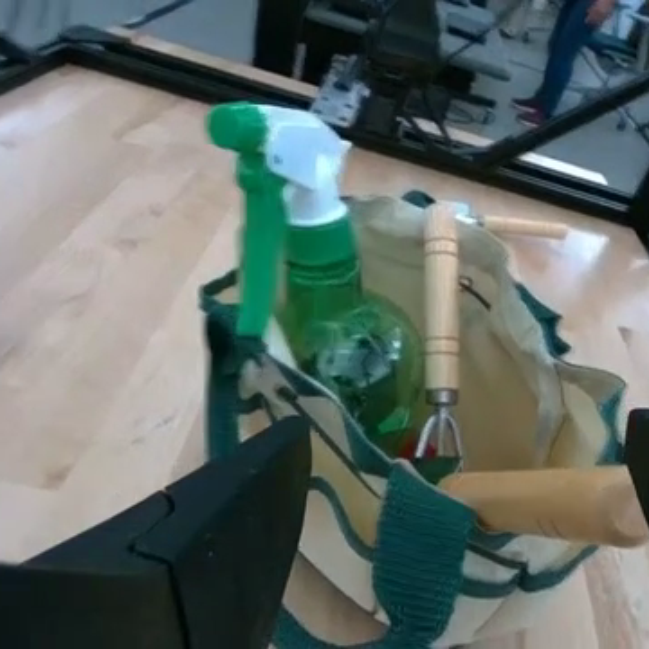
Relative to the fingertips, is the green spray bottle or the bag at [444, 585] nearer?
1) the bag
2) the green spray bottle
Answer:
1) the bag
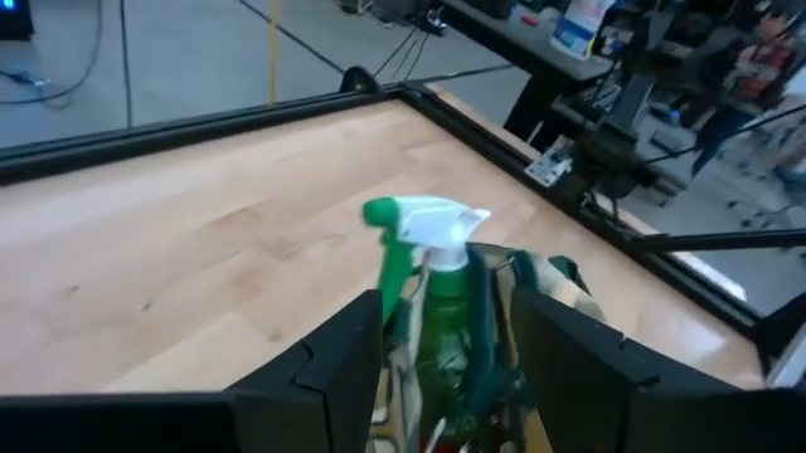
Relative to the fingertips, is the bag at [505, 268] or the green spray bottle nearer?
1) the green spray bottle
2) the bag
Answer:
1) the green spray bottle
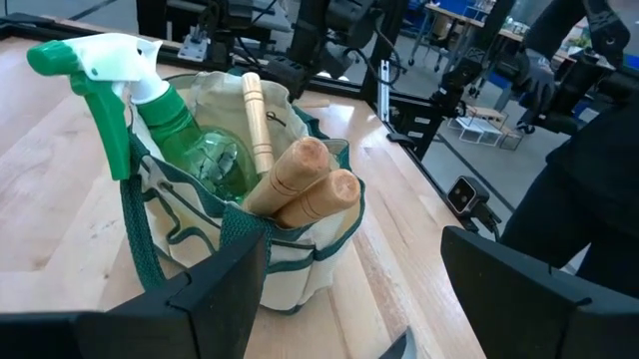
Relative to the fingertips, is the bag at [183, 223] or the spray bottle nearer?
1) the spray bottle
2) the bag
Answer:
2) the bag
